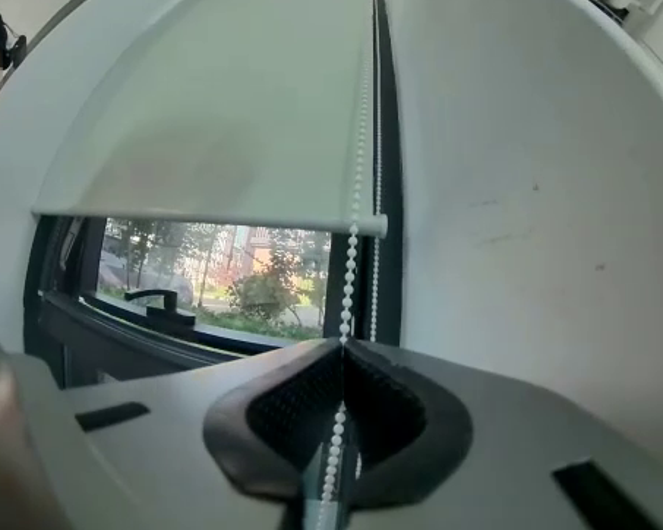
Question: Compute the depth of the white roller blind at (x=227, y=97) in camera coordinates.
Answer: 26 cm

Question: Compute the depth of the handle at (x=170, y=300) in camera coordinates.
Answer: 38 cm

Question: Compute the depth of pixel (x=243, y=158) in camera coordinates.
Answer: 24 cm

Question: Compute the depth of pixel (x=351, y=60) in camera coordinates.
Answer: 26 cm

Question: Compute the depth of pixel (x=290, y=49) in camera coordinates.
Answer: 27 cm

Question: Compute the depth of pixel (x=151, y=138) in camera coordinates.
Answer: 24 cm

